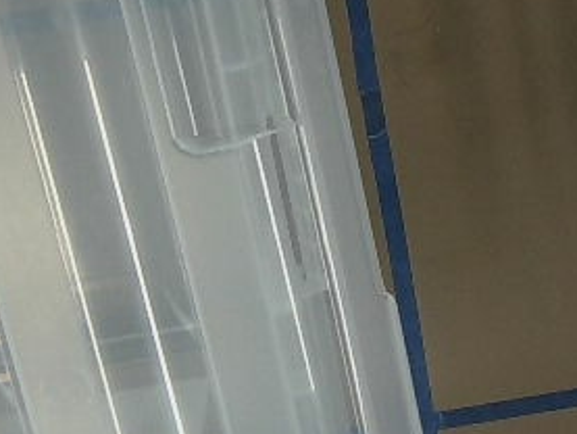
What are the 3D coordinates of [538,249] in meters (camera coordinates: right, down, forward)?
(0.126, 0.017, 0.483)

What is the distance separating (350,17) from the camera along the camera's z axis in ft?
1.498

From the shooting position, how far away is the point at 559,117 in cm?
46.4

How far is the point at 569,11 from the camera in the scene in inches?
17.69

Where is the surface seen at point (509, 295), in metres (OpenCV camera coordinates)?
(0.113, 0.040, 0.490)

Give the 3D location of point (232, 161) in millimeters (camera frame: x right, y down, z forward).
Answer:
(-21, -21, 360)

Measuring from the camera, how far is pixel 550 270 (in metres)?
0.486

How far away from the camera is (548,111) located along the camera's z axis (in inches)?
18.24

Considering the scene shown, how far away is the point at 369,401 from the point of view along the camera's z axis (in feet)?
1.038

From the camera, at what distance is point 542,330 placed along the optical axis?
19.48 inches

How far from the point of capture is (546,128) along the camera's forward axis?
46.6 centimetres

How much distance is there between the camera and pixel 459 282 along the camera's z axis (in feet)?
1.608
